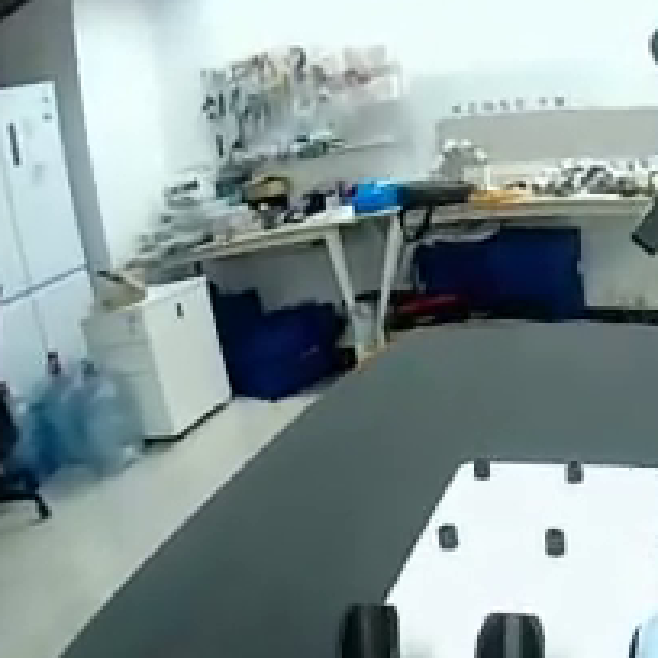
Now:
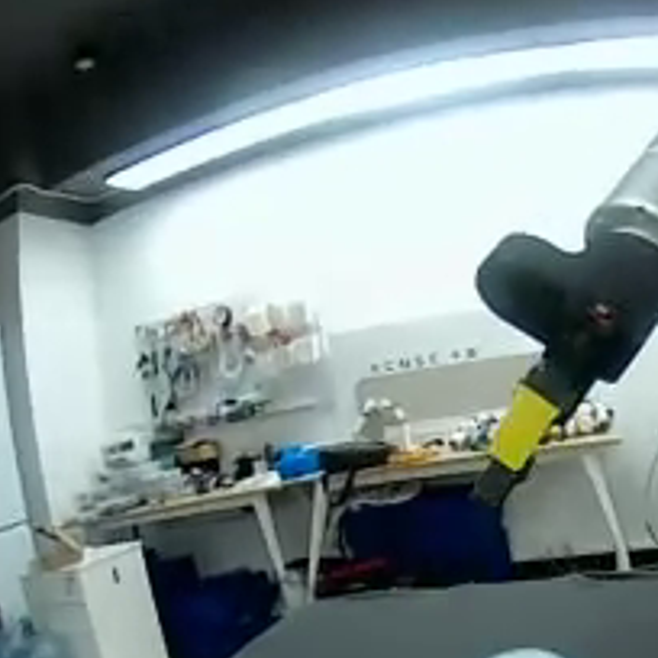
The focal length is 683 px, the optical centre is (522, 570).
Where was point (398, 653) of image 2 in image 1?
[527, 379]
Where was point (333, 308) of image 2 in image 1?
[414, 50]
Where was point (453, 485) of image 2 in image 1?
[533, 227]
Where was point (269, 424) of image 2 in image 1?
[343, 160]
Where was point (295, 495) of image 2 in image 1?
[368, 229]
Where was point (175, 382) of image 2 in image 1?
[244, 121]
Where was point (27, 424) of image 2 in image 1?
[85, 173]
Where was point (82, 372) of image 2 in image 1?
[143, 119]
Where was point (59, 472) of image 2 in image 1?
[120, 216]
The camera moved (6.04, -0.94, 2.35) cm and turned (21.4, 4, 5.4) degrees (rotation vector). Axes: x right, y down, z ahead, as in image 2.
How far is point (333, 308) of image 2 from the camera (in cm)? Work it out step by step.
Match in image 1: (414, 50)
Lens distortion: too large to triangulate
Estimated depth ~ 308.1 cm
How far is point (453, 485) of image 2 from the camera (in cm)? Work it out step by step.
Match in image 1: (533, 227)
Lens distortion: too large to triangulate
Estimated depth ~ 299.9 cm
